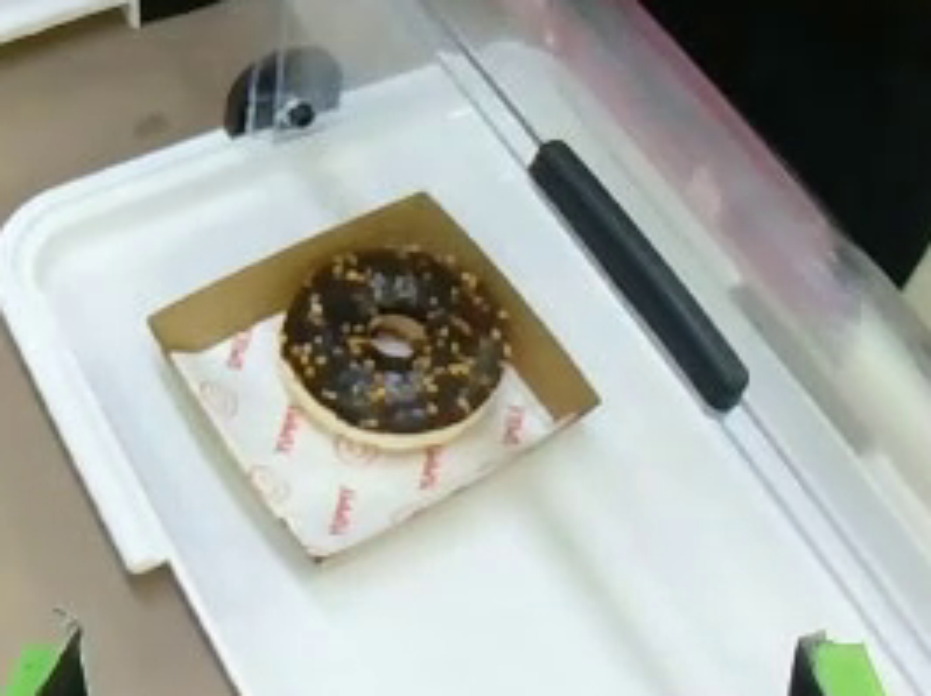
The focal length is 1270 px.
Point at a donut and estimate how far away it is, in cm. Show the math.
Pixel: (393, 337)
Opposite edges: (281, 348), (505, 348)
Size in pixels = 505 - 281 = 224 px
Real size ~ 9.2 cm
Distance = focal length * real size / size in pixels = 1270 * 9.2 / 224 = 52.2 cm
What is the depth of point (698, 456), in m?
0.54
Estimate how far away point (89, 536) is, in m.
0.49
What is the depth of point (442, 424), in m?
0.50
